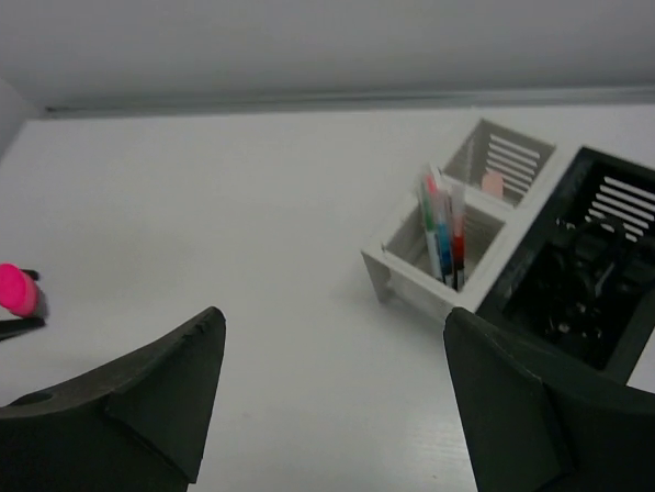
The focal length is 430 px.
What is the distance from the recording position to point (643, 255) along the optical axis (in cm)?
30.3

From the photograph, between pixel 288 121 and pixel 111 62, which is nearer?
pixel 288 121

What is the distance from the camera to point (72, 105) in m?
0.859

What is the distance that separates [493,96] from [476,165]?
0.204m

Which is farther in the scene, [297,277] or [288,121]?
[288,121]

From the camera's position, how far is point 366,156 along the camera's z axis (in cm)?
58.3

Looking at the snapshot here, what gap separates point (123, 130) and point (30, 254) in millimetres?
245

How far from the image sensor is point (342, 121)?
0.624 m

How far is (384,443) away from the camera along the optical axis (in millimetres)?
411

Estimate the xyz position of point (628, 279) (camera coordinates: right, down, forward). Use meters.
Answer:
(0.218, 0.024, 0.303)

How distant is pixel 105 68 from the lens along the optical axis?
762 mm

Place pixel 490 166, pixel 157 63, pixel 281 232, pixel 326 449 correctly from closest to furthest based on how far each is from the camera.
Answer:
pixel 326 449 < pixel 490 166 < pixel 281 232 < pixel 157 63

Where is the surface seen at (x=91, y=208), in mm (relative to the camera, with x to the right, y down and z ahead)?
(-358, -57, 661)

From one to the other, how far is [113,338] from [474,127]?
19.03 inches

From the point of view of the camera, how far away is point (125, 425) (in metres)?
0.079

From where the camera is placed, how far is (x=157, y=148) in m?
0.690

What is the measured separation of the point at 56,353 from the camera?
1.804ft

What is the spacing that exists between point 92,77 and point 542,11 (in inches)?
29.13

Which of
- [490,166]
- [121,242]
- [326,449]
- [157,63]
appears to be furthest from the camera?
[157,63]

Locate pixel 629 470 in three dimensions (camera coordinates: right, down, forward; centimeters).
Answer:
(4.0, 3.0, 5.5)

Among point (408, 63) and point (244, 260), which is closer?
point (244, 260)

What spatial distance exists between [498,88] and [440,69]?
0.088m

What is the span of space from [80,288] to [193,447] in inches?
22.12
